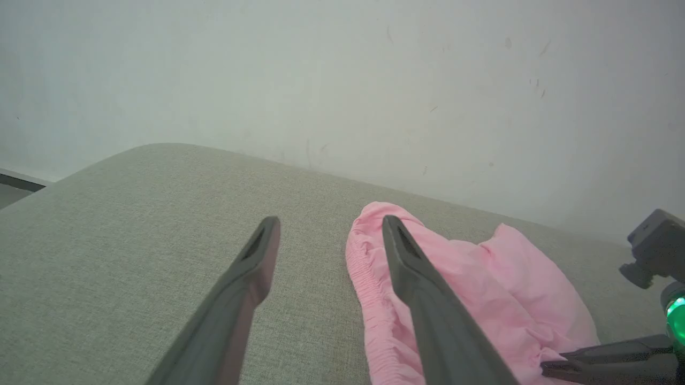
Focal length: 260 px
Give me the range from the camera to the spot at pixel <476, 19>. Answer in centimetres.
Somewhere near 43.3 cm.
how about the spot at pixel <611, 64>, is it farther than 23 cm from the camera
yes
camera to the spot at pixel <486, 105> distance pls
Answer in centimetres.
Close to 49.7 cm.
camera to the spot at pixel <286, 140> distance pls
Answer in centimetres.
60.2 cm or so.
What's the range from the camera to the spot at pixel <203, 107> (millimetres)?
Somewhere near 595 mm.
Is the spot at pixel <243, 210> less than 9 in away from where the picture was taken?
no
